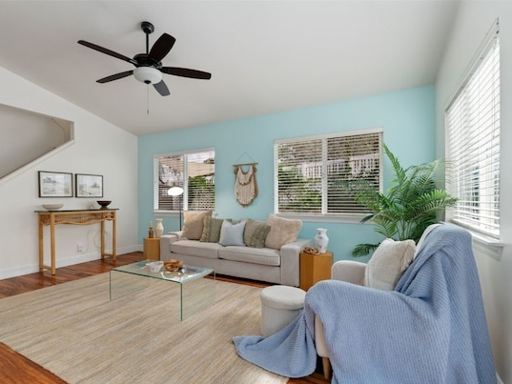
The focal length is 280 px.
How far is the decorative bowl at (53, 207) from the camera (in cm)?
444.9
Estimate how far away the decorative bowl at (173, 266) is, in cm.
310.7
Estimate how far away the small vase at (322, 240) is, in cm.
363.9
